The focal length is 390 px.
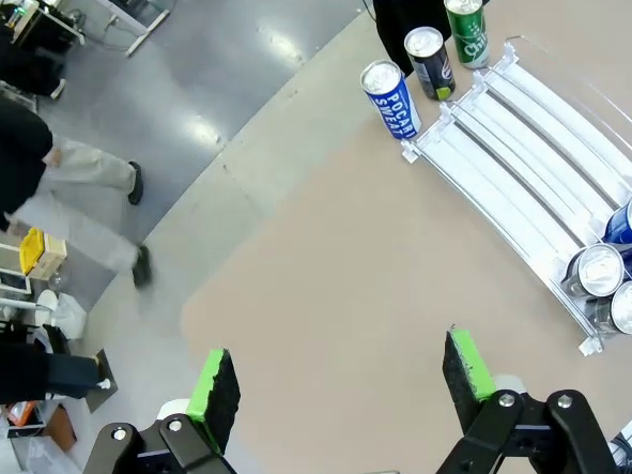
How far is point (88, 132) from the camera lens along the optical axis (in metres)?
2.60

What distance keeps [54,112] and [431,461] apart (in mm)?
4062

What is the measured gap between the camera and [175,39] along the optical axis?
2.38 meters

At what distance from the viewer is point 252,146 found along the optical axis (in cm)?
182.8

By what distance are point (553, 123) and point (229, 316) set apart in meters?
0.58

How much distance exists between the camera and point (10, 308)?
1.97 m

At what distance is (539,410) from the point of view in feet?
0.31

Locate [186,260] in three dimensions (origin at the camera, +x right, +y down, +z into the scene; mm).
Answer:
(-638, 116, 1840)

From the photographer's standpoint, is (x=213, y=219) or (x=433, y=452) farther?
(x=213, y=219)

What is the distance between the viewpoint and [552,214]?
44.0 cm

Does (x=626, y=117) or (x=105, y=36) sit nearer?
(x=626, y=117)

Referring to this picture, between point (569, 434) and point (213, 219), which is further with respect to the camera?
point (213, 219)

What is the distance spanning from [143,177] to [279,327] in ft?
6.28

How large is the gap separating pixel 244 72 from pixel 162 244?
1.04m

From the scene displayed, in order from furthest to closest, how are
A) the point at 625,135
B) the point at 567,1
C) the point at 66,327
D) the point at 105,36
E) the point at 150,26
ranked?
the point at 105,36 → the point at 150,26 → the point at 66,327 → the point at 567,1 → the point at 625,135

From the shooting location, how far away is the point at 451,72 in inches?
19.48

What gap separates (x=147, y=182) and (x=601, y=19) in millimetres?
2230

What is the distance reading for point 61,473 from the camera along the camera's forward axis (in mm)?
1690

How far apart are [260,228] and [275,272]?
0.08 metres

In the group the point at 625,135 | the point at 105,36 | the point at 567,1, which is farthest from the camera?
the point at 105,36

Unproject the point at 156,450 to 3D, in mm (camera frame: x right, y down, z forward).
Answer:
(-46, 62, 94)

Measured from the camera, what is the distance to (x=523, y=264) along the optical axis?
0.45 metres

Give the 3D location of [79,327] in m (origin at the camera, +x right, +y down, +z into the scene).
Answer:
(-1.464, 0.563, 2.051)
